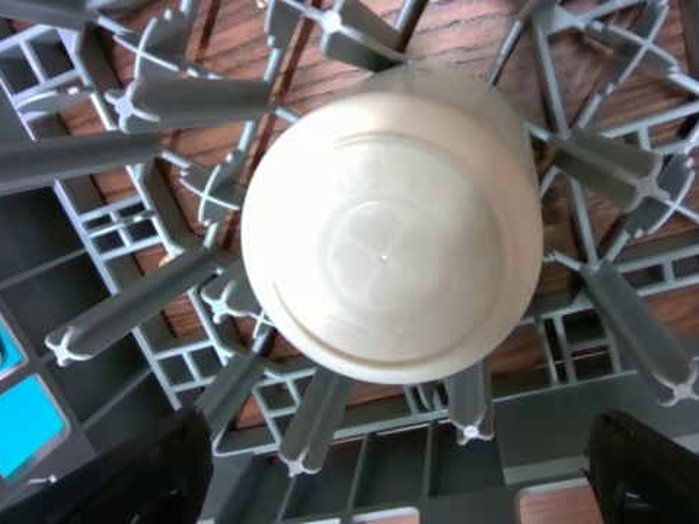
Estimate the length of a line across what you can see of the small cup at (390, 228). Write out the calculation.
Physical size ≈ 5.6 cm
Edges: (242, 258), (539, 198)
Size in the image = √((539 − 242)² + (258 − 198)²) = 303 px
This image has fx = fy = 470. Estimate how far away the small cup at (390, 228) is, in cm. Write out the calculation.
Distance from the camera = focal length × physical size / size in the image = 470 × 5.6 / 303 = 8.7 cm
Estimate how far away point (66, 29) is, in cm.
17.5
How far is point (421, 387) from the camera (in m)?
0.211
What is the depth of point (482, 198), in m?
0.079
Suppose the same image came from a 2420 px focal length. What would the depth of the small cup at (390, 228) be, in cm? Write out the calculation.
Distance from the camera = focal length × physical size / size in the image = 2420 × 5.6 / 303 = 44.7 cm
